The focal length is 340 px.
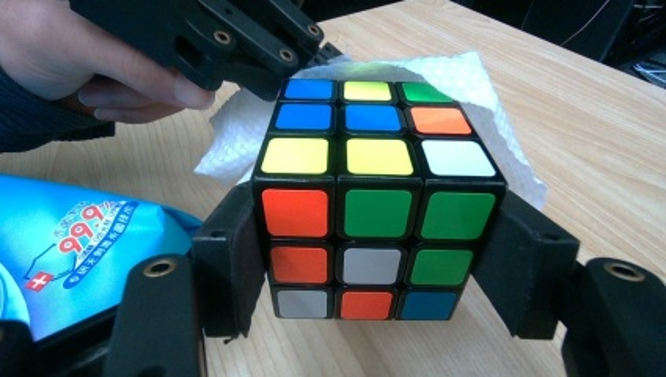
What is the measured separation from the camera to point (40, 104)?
0.152m

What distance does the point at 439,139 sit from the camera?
8.5 cm

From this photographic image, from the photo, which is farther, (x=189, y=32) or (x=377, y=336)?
(x=377, y=336)

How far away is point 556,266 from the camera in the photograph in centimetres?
6.7

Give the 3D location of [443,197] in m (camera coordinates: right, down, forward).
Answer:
(0.025, 0.002, 0.076)

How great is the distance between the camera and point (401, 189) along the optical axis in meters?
0.075

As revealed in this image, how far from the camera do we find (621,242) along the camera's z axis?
19.6 centimetres

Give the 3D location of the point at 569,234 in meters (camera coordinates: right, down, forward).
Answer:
(0.047, 0.009, 0.067)

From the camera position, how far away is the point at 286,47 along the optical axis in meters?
0.120

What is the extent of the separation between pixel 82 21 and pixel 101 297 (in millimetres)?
98

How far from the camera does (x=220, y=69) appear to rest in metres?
0.112

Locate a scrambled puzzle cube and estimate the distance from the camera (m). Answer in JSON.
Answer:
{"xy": [374, 206], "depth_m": 0.078}

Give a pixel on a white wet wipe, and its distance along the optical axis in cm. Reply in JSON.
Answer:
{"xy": [462, 80], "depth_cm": 9.6}

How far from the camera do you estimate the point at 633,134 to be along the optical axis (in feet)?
0.857

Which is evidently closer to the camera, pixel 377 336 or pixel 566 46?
pixel 377 336

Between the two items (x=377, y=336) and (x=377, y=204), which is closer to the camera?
(x=377, y=204)

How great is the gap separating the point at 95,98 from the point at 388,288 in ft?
0.508

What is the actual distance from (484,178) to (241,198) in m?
0.056

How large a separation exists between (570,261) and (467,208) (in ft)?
0.072
